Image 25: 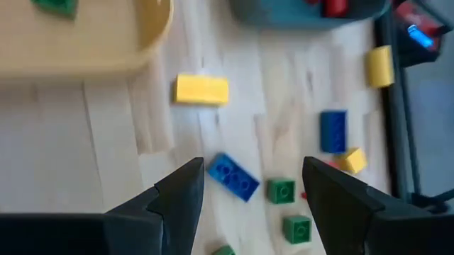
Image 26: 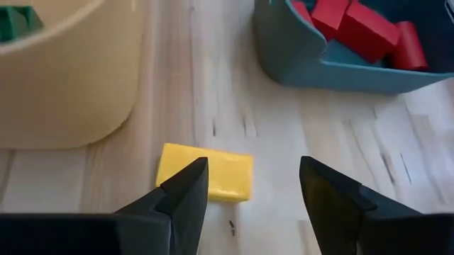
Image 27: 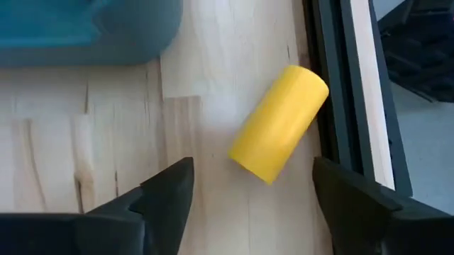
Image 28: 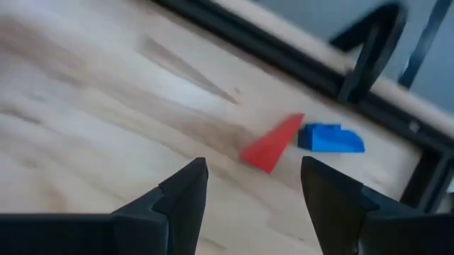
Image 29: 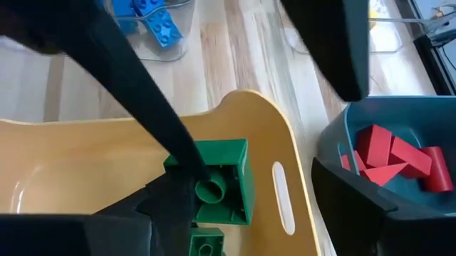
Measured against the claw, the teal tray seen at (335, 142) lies right.
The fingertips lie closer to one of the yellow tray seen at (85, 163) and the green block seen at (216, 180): the green block.
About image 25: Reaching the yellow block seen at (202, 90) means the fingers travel 0.043 m left, 0.005 m up and 0.167 m forward.
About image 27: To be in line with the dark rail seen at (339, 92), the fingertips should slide 0.049 m right.
